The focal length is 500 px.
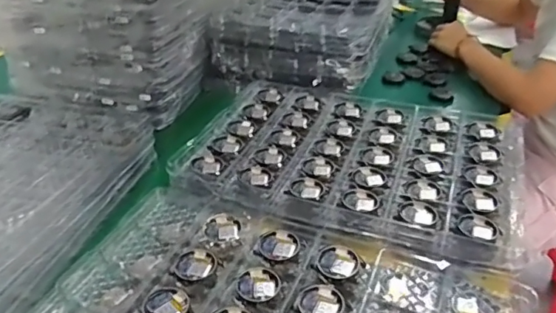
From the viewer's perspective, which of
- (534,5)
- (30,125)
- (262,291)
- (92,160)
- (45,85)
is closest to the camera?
(262,291)

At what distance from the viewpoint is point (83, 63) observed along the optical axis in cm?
82.6

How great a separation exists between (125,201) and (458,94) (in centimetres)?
69.1

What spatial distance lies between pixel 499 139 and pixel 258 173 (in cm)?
36.5

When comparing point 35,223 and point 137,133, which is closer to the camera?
point 35,223

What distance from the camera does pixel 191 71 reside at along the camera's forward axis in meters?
0.934

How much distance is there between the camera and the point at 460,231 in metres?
0.574

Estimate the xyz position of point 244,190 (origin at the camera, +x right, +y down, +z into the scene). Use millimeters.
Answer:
(-43, 43, 643)

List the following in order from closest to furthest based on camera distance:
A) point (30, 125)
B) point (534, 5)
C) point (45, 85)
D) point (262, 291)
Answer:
point (262, 291), point (30, 125), point (45, 85), point (534, 5)

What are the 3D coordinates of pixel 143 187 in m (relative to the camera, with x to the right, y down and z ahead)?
(-0.201, 0.046, 0.750)

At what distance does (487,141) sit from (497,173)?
0.069 metres

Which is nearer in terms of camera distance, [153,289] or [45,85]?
[153,289]

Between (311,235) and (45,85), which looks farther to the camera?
(45,85)

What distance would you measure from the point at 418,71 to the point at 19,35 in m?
0.745

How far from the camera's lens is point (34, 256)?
53.2cm

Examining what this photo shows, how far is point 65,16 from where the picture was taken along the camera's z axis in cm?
77.0

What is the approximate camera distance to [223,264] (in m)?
0.548

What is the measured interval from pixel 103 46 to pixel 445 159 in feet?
1.784

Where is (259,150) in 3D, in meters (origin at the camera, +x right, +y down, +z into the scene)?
(-0.027, -0.009, 0.718)

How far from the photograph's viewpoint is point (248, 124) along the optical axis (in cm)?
77.3

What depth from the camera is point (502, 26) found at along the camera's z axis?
122.0cm

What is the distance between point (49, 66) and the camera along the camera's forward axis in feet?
2.791
